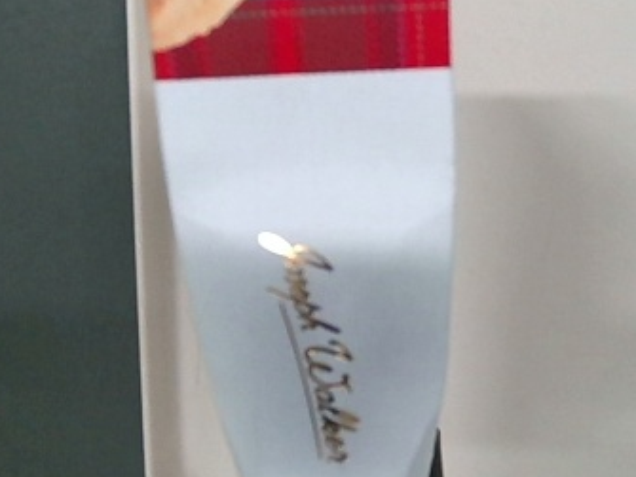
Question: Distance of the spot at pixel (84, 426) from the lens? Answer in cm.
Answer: The camera is 31.5 centimeters from the spot at pixel (84, 426).

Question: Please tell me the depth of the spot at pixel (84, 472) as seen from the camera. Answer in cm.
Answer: Somewhere near 31.9 centimeters.

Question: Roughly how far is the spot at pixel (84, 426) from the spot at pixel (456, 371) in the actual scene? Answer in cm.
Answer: Estimated: 15.4 centimeters.

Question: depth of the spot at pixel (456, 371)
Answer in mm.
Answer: 281 millimeters or so.

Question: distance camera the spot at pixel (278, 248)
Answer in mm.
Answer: About 92 millimeters from the camera.

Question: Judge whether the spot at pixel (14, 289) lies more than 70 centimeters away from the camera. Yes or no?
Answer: no

